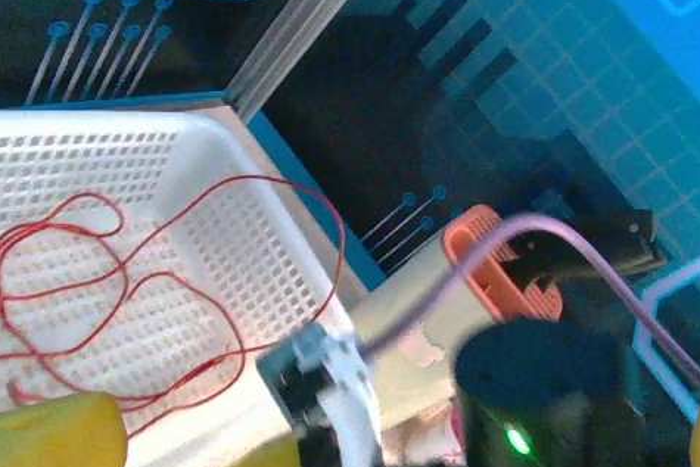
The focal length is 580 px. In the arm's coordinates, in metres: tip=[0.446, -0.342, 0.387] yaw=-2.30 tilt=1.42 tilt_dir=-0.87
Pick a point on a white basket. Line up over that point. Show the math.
White basket: pixel (0, 167)
Going straight down, the gripper lands: below the image
Error right in the image ≈ -0.128 m
Error up in the image ≈ 0.280 m
Image right, in the arm's axes = (cos(yaw), sin(yaw)) = (cos(-2.30), sin(-2.30)) = (-0.666, -0.746)
Image up, in the arm's axes = (-sin(yaw), cos(yaw)) = (0.746, -0.666)
Move = error right × image right + error up × image up = -0.128 × (-0.666, -0.746) + 0.280 × (0.746, -0.666) = (0.294, -0.091) m
New position = tip + move = (0.446, -0.342) + (0.294, -0.091) = (0.740, -0.433) m
Length of the move = √(0.294² + (-0.091)²) = 0.308 m
Lined up before moving (within 0.02 m)? 0.308 ≥ 0.02, so no
